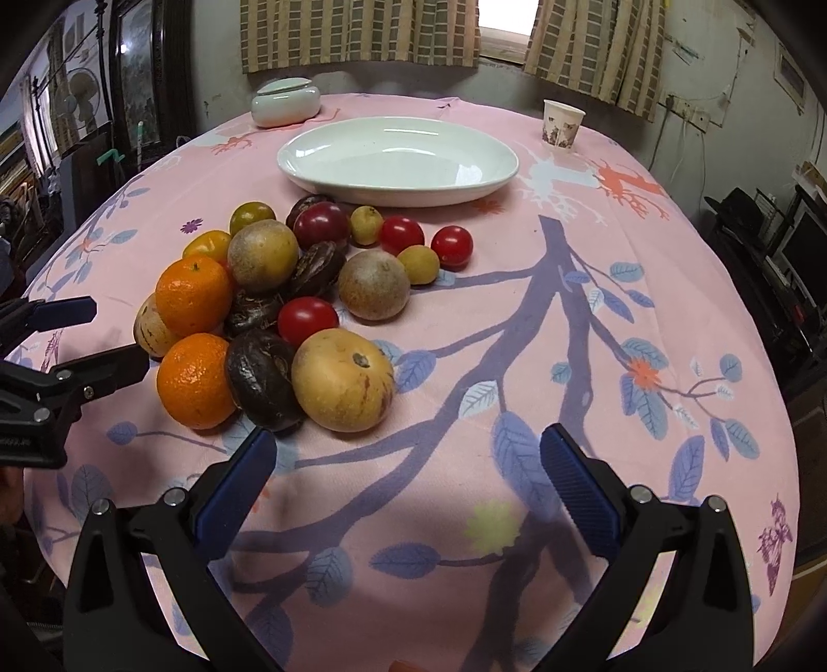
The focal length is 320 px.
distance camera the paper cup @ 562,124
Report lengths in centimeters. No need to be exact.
Close to 38 cm.
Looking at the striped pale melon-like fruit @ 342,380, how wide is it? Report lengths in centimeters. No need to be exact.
4 cm, roughly.
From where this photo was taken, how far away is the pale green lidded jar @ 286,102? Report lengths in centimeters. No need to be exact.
I'd say 42 cm.
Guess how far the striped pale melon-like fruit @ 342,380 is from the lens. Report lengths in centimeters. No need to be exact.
Roughly 12 cm.
